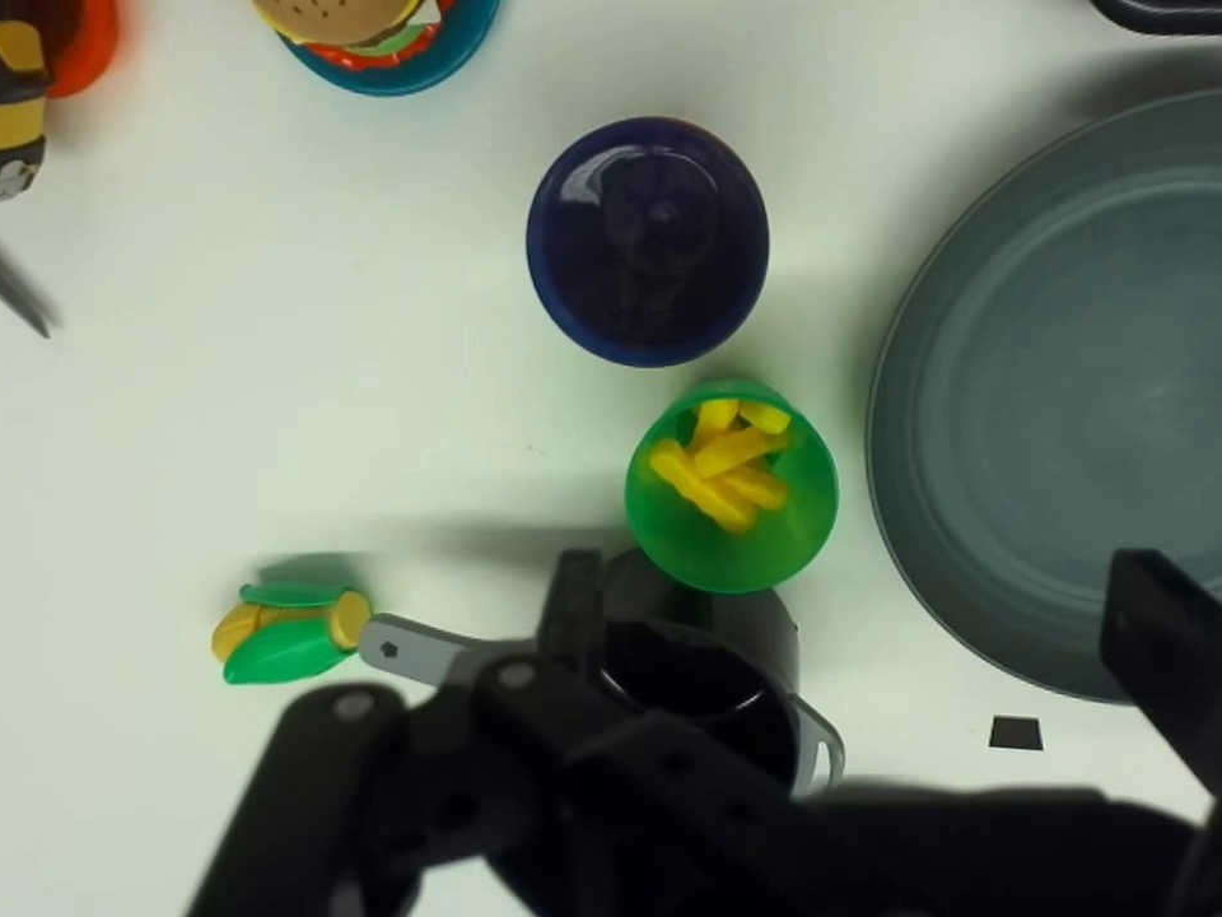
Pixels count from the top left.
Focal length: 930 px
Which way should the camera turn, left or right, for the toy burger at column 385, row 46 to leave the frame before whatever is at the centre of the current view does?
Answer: Right.
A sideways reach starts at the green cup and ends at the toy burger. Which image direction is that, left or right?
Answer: Left.
